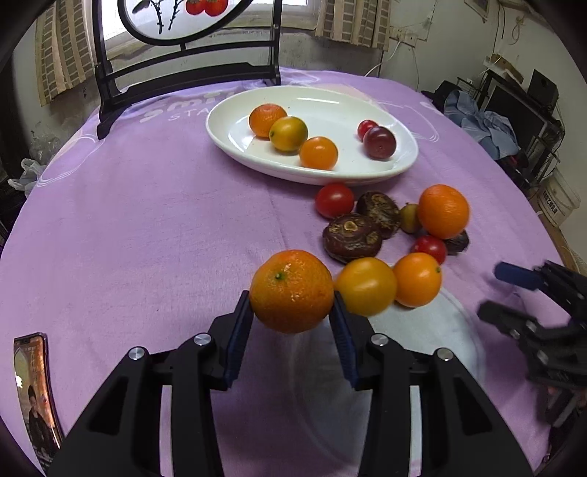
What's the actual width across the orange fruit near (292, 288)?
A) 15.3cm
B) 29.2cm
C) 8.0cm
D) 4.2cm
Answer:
D
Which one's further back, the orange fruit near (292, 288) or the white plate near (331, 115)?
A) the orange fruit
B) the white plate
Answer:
B
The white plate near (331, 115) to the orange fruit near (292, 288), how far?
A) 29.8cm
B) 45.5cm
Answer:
A
